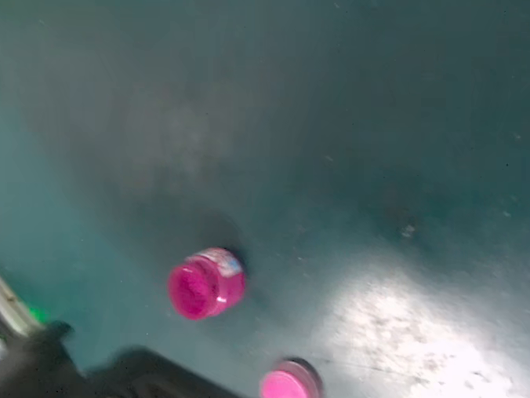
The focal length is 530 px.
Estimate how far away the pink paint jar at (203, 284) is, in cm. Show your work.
True size ~ 4.3 cm
Edge pixels: (172, 301), (241, 266)
Size in pixels = sqrt((241 - 172)**2 + (301 - 266)**2) = 77 px
Distance from the camera = focal length * true size / size in pixels = 530 * 4.3 / 77 = 29.6 cm
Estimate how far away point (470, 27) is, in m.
0.220
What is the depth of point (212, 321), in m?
0.333
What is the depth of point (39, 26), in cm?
37.4
